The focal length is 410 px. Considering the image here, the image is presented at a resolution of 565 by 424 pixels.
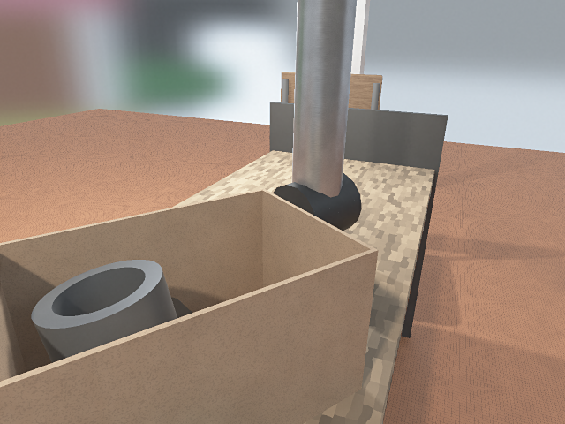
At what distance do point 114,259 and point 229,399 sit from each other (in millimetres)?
204

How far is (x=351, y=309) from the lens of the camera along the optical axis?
1.263 ft

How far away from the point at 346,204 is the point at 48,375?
0.473m

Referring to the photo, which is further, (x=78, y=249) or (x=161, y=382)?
(x=78, y=249)

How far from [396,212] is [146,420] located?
28.53 inches

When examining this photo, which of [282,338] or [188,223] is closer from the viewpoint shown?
[282,338]

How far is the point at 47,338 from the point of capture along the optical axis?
12.17 inches

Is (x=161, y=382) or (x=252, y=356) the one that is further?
(x=252, y=356)

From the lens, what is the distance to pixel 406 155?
4.049 ft

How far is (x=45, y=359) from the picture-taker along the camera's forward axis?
1.425 feet

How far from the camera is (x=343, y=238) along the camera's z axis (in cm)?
40.8

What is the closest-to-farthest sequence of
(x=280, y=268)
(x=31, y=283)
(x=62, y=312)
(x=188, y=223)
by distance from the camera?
(x=62, y=312)
(x=31, y=283)
(x=188, y=223)
(x=280, y=268)

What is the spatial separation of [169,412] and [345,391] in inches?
7.92

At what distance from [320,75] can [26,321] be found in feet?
1.458

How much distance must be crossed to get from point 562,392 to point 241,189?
114.9cm

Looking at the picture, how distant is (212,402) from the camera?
32.0cm

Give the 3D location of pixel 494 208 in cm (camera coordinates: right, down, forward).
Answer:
(136.8, -2.6, 263.0)

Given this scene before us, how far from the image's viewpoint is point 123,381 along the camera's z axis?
26.7 cm

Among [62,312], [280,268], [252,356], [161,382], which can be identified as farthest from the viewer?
[280,268]

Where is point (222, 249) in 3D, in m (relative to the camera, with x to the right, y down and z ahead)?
(-0.077, 0.048, 0.518)

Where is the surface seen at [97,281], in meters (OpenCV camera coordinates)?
(-0.173, 0.065, 0.382)

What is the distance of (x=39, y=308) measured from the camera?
0.334 m

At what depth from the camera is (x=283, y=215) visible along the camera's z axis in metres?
0.493
